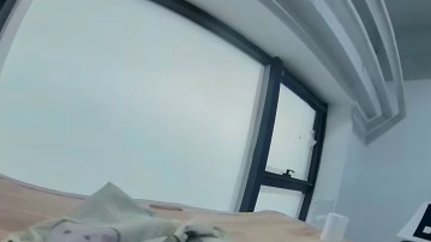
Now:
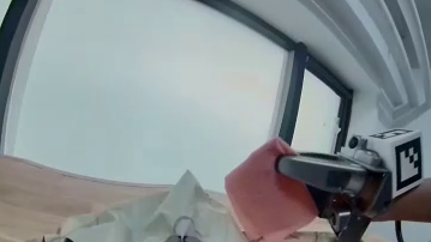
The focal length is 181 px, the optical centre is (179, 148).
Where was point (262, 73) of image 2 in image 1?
[238, 87]
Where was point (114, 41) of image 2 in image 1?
[89, 48]
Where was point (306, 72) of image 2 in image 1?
[282, 86]
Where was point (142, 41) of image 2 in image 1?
[118, 49]
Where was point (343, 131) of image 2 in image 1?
[319, 143]
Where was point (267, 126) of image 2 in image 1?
[243, 139]
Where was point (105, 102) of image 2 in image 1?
[75, 111]
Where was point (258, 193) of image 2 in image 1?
moved
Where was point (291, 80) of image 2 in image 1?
[267, 94]
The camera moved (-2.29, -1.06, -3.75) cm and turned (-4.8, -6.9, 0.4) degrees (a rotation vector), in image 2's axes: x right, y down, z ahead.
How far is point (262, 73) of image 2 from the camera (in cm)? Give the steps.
Match in image 1: (238, 87)
Lens distortion: too large to triangulate
Estimated depth ~ 106.7 cm
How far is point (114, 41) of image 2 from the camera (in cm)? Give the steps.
Match in image 1: (89, 48)
Lens distortion: too large to triangulate
Estimated depth ~ 79.7 cm
